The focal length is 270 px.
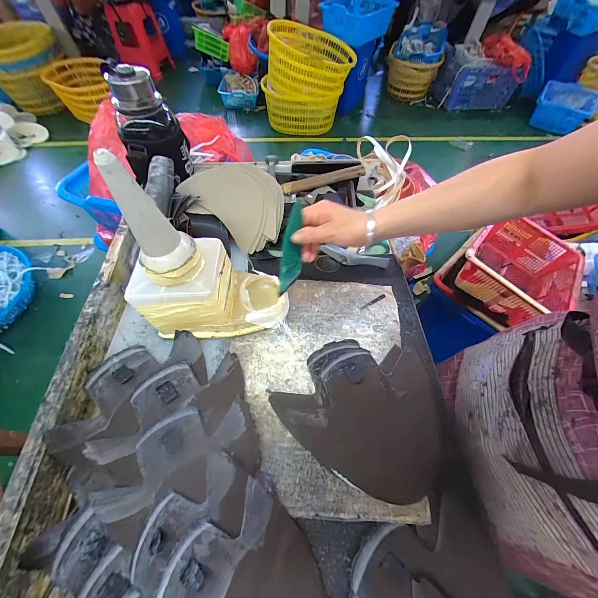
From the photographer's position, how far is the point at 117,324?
1.507ft

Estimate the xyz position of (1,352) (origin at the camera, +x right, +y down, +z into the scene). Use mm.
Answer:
(-1418, 253, 1269)

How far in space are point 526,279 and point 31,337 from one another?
2.220 meters

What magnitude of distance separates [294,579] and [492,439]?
304 millimetres

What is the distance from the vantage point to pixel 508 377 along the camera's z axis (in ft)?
1.204

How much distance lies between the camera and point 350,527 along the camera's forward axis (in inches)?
12.49

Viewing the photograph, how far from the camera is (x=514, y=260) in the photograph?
99.7cm

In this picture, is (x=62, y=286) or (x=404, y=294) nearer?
(x=404, y=294)

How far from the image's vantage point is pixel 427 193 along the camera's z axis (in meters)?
0.347

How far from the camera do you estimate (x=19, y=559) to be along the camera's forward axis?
0.285 meters

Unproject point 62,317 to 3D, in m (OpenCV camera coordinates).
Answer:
(-1.261, 0.100, 1.419)

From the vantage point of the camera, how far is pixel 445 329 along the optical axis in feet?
3.439

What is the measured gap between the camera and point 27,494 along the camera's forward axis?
11.68 inches

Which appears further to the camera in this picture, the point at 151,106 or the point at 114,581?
the point at 151,106

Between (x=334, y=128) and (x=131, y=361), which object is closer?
(x=131, y=361)

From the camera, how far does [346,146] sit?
255.5 centimetres

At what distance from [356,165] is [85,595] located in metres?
0.812

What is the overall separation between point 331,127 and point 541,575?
2.858 metres

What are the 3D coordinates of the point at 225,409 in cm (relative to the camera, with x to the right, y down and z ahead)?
(-10.0, 15.1, 36.2)

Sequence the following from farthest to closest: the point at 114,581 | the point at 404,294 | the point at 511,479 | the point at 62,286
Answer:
the point at 62,286, the point at 404,294, the point at 511,479, the point at 114,581

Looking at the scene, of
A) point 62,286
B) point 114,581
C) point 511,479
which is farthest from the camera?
point 62,286

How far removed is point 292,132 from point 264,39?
0.630m

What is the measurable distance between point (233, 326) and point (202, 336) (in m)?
0.057
